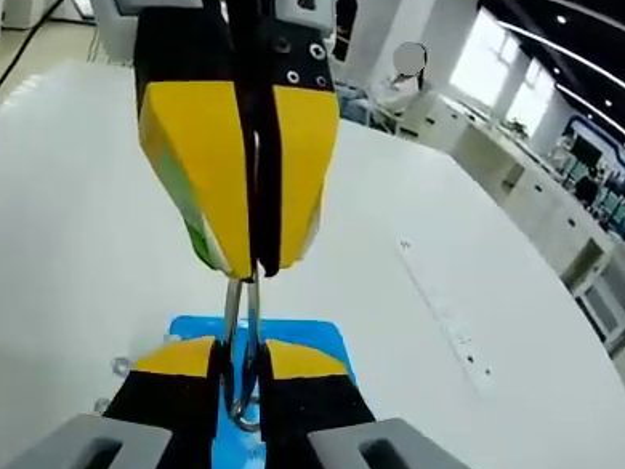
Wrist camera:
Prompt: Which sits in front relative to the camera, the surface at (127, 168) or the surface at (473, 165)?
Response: the surface at (127, 168)

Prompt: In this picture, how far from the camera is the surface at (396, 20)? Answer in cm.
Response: 376.2 centimeters

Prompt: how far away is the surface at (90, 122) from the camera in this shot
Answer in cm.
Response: 39.4 centimeters

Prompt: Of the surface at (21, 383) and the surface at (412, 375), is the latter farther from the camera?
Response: yes

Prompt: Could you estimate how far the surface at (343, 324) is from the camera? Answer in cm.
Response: 33.3 centimeters

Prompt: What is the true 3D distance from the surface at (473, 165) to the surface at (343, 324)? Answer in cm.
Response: 308.8 centimeters

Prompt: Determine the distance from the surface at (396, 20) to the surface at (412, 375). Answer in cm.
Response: 464.2 centimeters

